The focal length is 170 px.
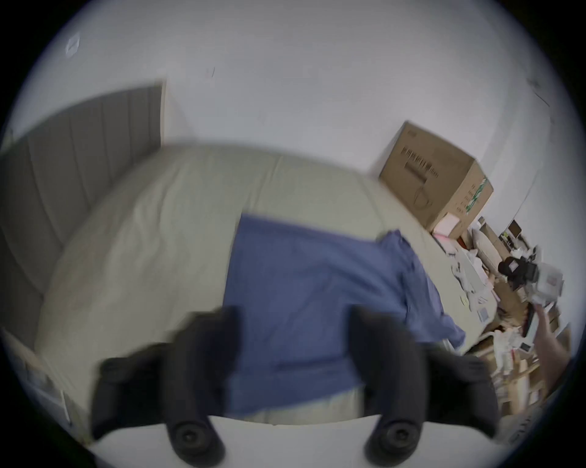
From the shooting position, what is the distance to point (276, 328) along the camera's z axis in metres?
0.270

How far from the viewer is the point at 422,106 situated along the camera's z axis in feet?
2.564

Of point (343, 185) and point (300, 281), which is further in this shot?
point (343, 185)

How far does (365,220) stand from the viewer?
62.3cm

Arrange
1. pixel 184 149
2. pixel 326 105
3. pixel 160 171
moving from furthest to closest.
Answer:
pixel 326 105 > pixel 184 149 > pixel 160 171

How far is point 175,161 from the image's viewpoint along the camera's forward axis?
578 mm

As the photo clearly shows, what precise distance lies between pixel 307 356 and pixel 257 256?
22.6 cm

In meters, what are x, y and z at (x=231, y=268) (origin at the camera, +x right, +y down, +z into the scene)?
(-0.125, 0.069, 0.333)

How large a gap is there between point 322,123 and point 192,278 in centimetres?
102.3

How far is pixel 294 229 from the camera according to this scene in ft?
1.528

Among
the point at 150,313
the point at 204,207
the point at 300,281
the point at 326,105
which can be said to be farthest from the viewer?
the point at 326,105

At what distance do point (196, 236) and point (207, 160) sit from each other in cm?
44.4

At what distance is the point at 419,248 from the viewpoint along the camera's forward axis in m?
0.619

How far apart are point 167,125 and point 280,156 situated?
718mm

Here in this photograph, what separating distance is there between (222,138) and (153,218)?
0.721 m

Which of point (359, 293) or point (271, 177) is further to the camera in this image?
point (271, 177)

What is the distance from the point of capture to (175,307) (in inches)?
9.52

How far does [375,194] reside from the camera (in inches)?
34.28

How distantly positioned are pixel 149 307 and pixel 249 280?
0.202 meters

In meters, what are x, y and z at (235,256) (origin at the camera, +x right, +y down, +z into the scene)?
(-0.124, 0.046, 0.357)

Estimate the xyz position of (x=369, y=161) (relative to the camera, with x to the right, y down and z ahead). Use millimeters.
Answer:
(552, -530, 1113)

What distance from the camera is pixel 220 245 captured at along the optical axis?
14.45 inches

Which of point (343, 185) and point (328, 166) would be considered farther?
point (328, 166)
